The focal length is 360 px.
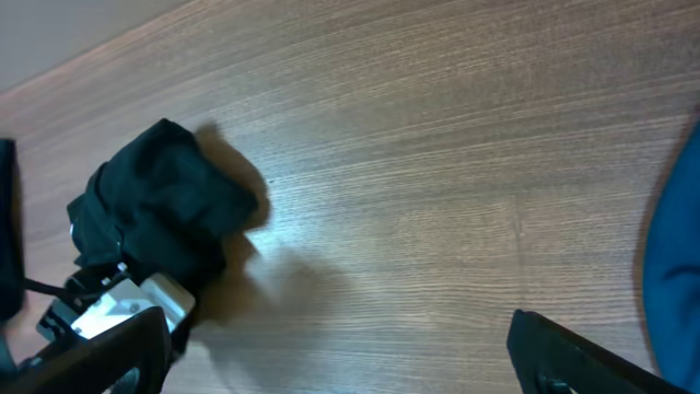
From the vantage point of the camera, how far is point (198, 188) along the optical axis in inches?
13.57

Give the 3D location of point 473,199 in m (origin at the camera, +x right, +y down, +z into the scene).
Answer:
(0.103, 0.003, 0.290)

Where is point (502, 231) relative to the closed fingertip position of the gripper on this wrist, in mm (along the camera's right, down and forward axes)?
(124, -7, 185)

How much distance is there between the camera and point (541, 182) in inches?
10.69

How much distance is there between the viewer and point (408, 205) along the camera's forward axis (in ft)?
1.014

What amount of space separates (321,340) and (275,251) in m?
0.097

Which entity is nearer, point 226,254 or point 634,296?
point 634,296

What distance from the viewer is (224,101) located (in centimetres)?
38.9

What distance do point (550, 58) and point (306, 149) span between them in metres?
0.220

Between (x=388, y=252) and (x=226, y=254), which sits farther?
(x=226, y=254)

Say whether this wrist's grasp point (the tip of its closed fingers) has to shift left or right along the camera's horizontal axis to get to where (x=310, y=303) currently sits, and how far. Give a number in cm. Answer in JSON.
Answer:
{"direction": "left", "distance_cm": 3.5}

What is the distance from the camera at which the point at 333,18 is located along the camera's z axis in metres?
0.343

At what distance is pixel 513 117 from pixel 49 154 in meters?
0.603

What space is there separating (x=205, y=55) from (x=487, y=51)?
11.88 inches

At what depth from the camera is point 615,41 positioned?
0.257 metres

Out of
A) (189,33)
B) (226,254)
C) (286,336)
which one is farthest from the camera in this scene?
(189,33)

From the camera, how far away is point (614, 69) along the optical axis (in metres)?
0.257

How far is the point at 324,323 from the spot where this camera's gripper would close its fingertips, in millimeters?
255

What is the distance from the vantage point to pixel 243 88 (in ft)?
1.247

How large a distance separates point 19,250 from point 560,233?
0.700m

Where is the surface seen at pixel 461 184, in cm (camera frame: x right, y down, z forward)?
(9.5, -1.0, 29.3)

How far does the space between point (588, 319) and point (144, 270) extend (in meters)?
0.371

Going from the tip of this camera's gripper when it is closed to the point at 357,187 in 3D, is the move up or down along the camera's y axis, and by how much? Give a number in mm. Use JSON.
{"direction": "up", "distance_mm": 43}

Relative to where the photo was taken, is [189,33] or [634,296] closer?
[634,296]

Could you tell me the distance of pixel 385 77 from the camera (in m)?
0.322

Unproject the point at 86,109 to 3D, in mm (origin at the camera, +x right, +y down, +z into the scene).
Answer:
(-352, -117, 477)

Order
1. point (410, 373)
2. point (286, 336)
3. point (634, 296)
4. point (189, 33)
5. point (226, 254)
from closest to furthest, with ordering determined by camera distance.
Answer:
point (634, 296), point (410, 373), point (286, 336), point (226, 254), point (189, 33)
